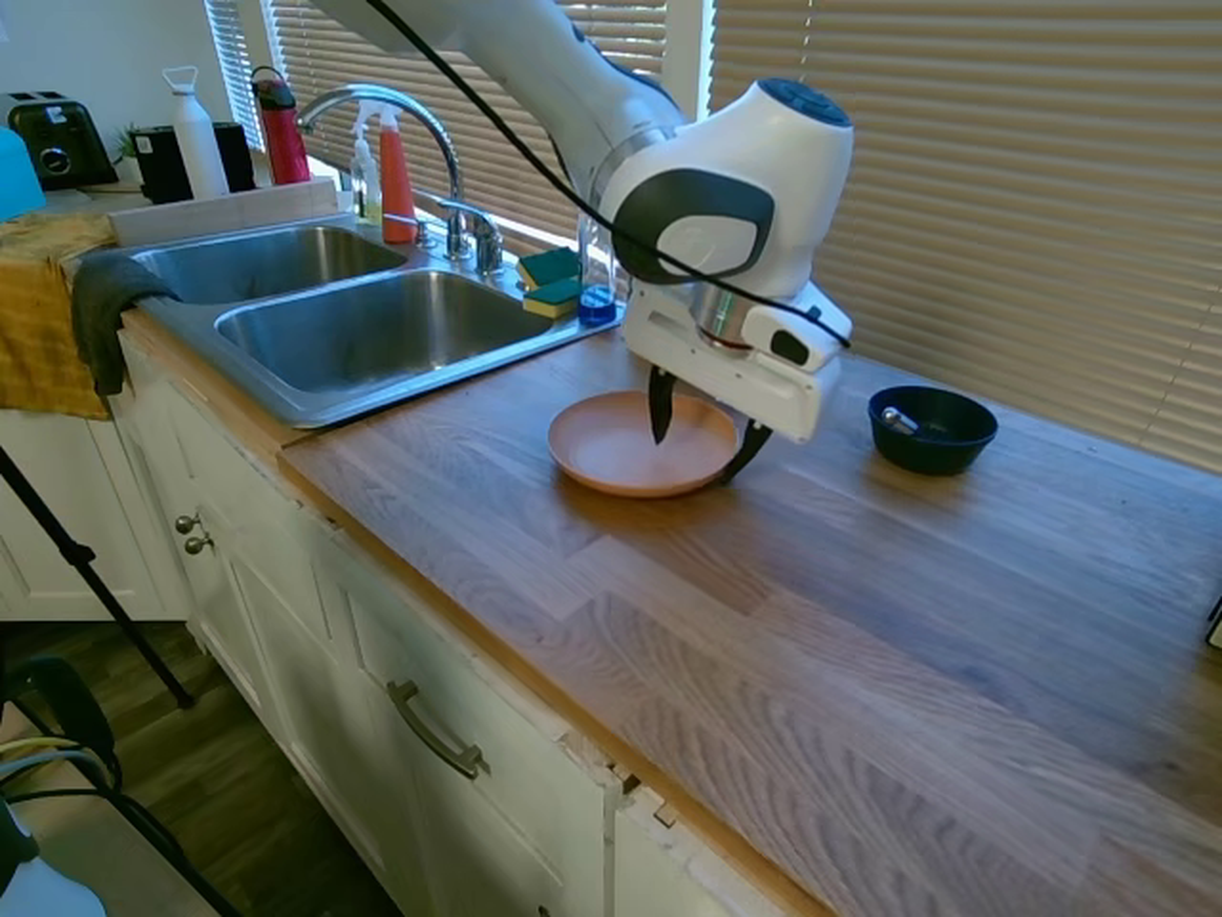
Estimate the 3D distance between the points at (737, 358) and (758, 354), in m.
0.03
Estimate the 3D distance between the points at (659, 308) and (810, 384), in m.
0.14
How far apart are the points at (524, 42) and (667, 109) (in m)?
0.10
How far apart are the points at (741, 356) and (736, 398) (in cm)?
4.0
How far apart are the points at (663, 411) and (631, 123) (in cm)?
27.7
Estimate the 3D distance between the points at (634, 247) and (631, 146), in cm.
6.5
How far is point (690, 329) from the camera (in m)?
0.63
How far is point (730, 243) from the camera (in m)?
0.49
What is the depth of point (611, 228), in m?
0.48
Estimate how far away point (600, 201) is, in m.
0.50
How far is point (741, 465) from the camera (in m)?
0.69
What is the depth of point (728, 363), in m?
0.62
